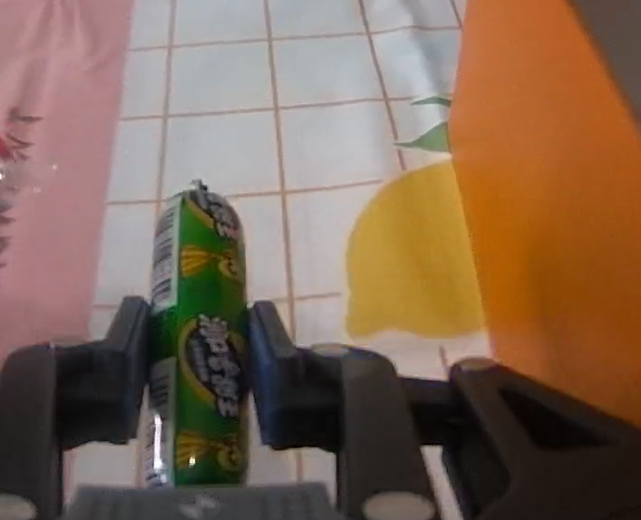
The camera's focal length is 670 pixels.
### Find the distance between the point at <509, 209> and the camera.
around 20.2 cm

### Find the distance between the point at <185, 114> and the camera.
around 28.6 cm

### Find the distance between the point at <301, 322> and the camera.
around 22.9 cm

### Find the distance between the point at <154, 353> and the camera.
around 13.4 cm

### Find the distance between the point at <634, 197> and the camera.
around 11.9 cm

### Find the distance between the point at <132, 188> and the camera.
around 26.1 cm

